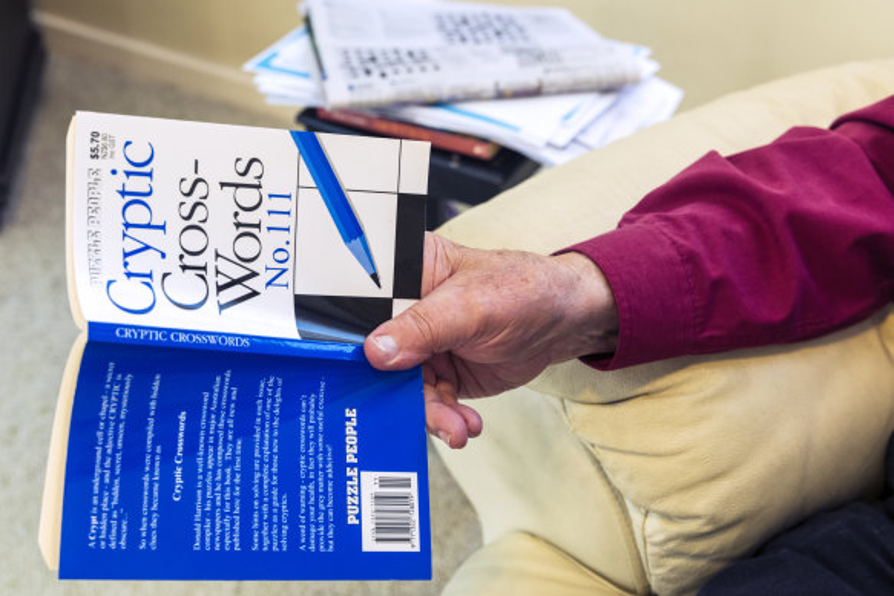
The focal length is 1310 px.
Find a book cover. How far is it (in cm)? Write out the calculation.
Location: (238, 356)
Edge pixels: (238, 130), (238, 576)
Apparent size = 576 − 130 = 446 px
Actual size ≈ 21.5 cm
Depth = focal length × actual size ÷ apparent size = 1310 × 21.5 ÷ 446 = 63.2 cm
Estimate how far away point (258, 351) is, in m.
0.650
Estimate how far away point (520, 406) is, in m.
0.836
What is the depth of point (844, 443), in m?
0.731
